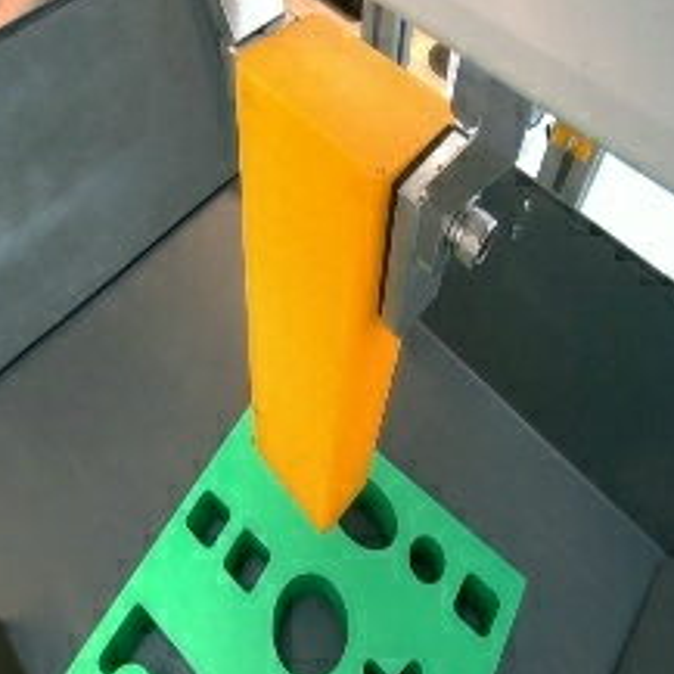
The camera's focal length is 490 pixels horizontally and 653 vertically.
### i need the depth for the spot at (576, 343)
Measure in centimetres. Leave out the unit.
40.2

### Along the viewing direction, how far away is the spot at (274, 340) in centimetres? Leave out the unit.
17.0

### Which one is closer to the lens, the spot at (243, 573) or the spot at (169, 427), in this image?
spot at (243, 573)

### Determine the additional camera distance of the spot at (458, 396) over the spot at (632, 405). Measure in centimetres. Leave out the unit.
8.4

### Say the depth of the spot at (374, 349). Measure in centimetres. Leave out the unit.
15.2

